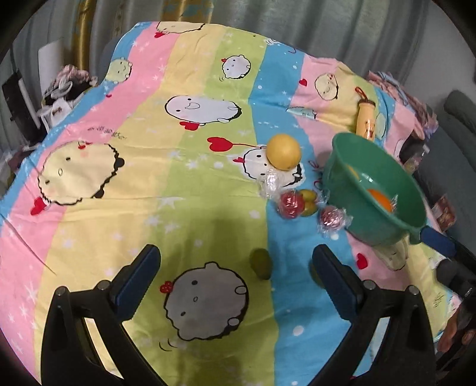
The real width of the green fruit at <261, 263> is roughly 21 millimetres.
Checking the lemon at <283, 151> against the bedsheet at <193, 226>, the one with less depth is the bedsheet.
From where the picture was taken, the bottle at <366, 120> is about 438 millimetres away.
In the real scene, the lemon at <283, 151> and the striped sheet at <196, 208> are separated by 145 millimetres, point to point.
